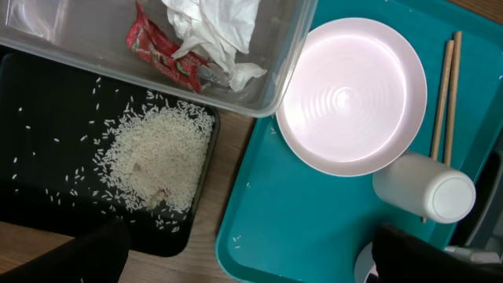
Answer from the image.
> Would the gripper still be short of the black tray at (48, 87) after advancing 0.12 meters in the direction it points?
Yes
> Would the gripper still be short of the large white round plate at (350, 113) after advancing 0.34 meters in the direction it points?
No
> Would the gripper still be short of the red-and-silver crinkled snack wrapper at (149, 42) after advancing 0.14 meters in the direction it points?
Yes
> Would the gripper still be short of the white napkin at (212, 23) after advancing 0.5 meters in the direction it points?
No
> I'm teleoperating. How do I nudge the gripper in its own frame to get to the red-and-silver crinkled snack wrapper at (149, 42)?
Left 0.100 meters, up 0.050 meters, forward 0.193 meters
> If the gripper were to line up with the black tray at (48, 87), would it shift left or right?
Left
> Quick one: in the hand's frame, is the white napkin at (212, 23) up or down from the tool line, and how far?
Up 0.067 meters
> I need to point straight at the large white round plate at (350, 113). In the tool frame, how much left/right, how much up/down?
Right 0.123 meters, down 0.037 meters
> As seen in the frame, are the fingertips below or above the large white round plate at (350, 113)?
Below
